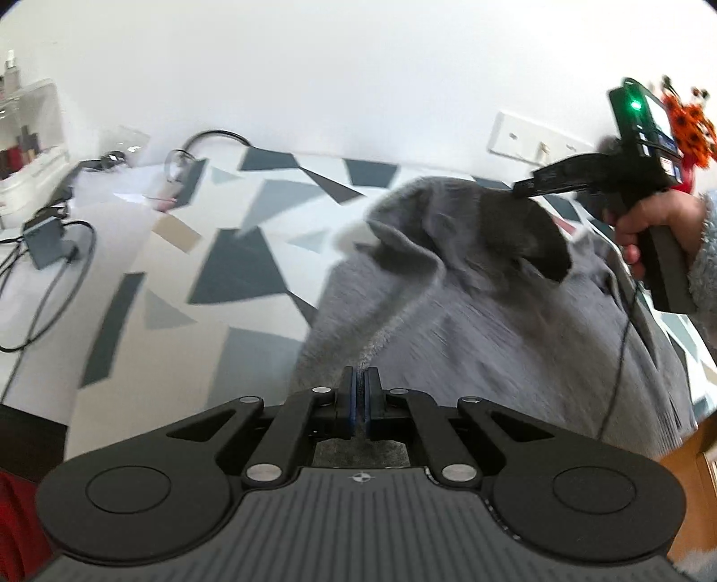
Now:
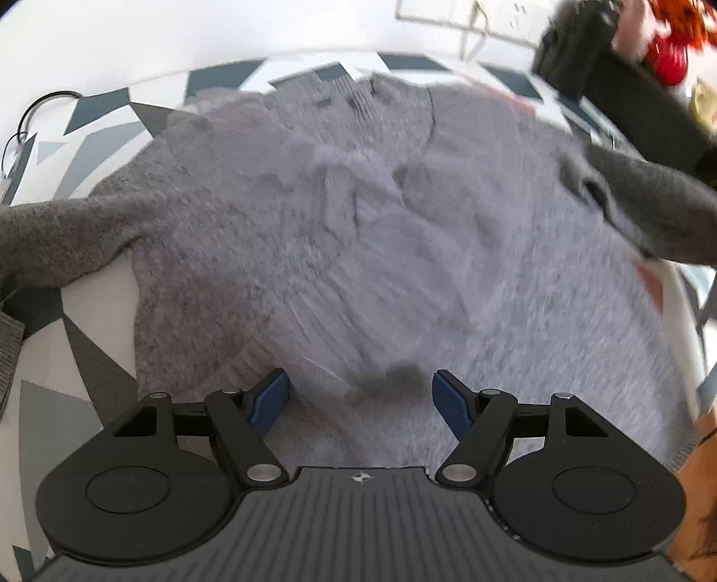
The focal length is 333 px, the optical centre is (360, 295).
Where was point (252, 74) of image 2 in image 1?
[393, 175]
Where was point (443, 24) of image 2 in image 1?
[518, 159]
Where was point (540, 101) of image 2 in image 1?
[579, 223]
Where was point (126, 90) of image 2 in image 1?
[291, 155]
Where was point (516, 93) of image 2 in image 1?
[562, 216]
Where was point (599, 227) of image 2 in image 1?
[609, 307]
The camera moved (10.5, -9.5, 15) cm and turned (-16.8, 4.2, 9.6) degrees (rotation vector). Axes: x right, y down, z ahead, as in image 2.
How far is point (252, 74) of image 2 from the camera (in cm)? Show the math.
In image 1: (393, 175)
Lens distortion: too large to triangulate
Depth by eye ≈ 33.0 cm
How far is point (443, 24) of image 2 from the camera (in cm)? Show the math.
In image 1: (518, 159)
Lens distortion: too large to triangulate
Depth by eye ≈ 37.6 cm
